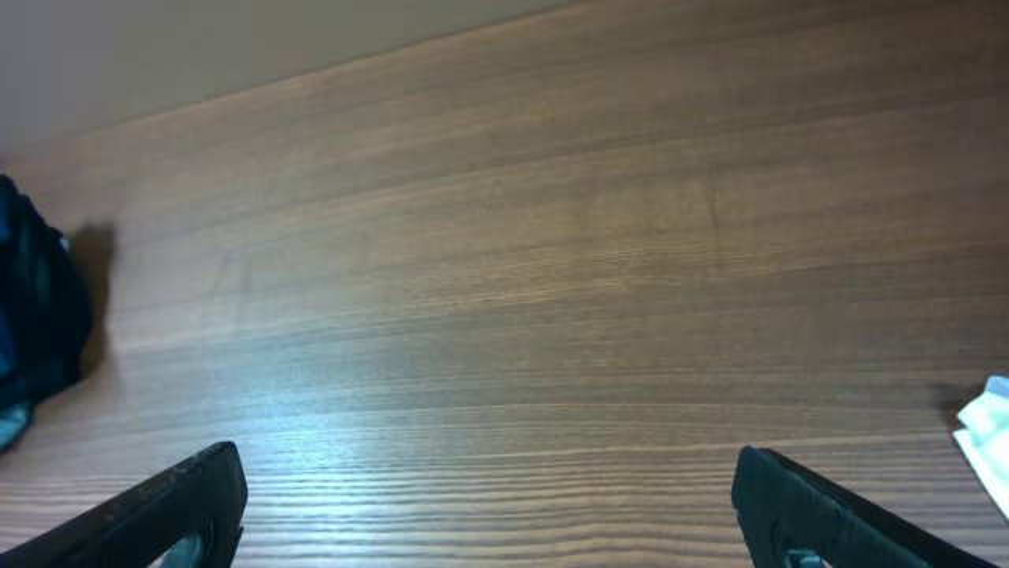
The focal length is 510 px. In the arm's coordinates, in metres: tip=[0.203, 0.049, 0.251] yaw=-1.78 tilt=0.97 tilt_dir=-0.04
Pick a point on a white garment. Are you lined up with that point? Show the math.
White garment: at (982, 439)
Going straight down, the gripper lands at: (603, 546)
Gap right in the image ≈ 0.217 m
Gap up in the image ≈ 0.052 m
Image right, in the arm's axes = (cos(yaw), sin(yaw)) = (cos(-1.78), sin(-1.78)) = (-0.208, -0.978)
Image up, in the arm's axes = (-sin(yaw), cos(yaw)) = (0.978, -0.208)
Move = gap right × image right + gap up × image up = 0.217 × (-0.208, -0.978) + 0.052 × (0.978, -0.208) = (0.006, -0.223) m
New position = tip + move = (0.203, 0.049) + (0.006, -0.223) = (0.209, -0.174) m
Length of the move = √(0.006² + (-0.223)²) = 0.223 m
Lined up (within 0.02 m)? 0.223 ≥ 0.02, so no
